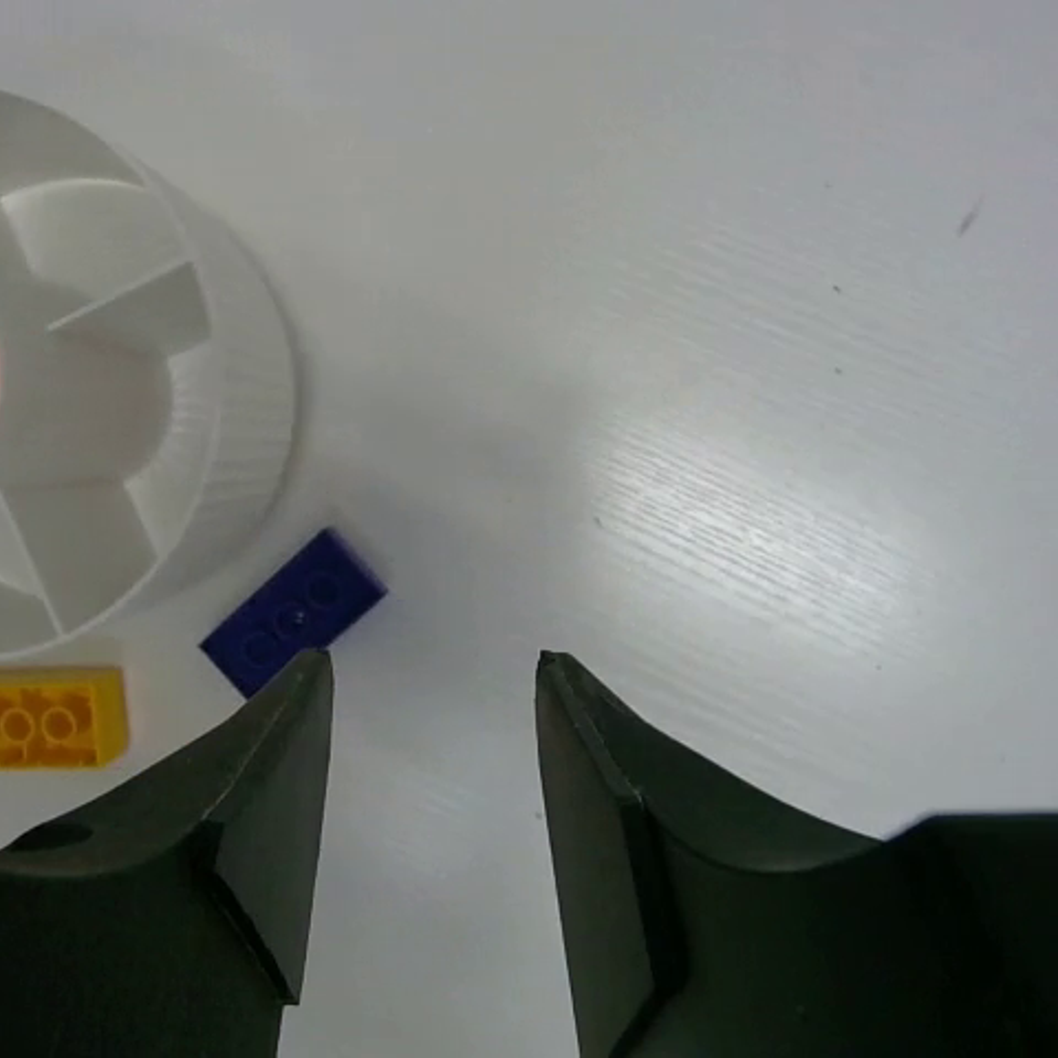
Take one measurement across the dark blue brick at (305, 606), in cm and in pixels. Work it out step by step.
Real size ≈ 6.5 cm
Edges: (228, 676), (359, 558)
Size in pixels = √((359 − 228)² + (676 − 558)²) = 176 px
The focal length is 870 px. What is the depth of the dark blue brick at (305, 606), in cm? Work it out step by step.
Depth = focal length × real size / size in pixels = 870 × 6.5 / 176 = 32.1 cm
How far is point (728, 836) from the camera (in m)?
0.07
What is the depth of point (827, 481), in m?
0.29
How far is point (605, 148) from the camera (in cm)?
28.8
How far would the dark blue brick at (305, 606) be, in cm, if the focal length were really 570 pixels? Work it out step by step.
Depth = focal length × real size / size in pixels = 570 × 6.5 / 176 = 21.1 cm
